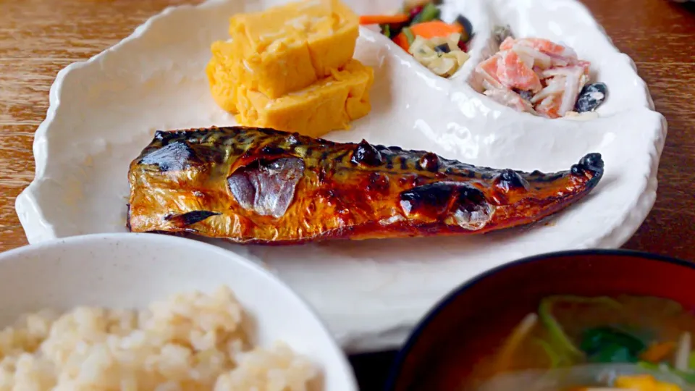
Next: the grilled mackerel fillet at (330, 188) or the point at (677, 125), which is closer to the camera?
grilled mackerel fillet at (330, 188)
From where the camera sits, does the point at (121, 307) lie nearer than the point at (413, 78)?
yes
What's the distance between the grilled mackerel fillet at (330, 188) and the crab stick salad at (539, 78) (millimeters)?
135
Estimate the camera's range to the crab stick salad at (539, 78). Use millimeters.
356
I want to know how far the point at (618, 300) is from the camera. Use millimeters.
217
